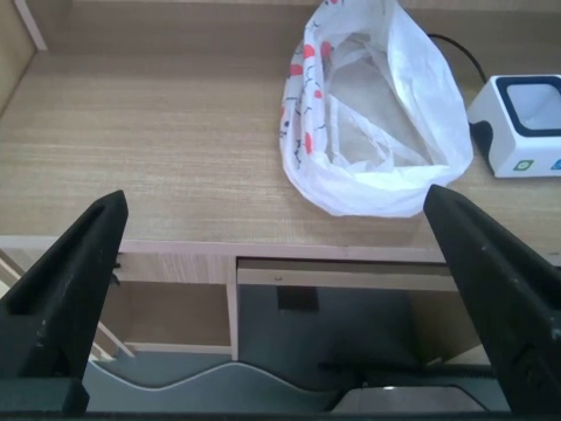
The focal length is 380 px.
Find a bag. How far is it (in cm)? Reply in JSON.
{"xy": [376, 144], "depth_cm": 48.1}
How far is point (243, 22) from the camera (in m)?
0.628
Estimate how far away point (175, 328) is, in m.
0.942
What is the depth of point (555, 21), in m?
0.657
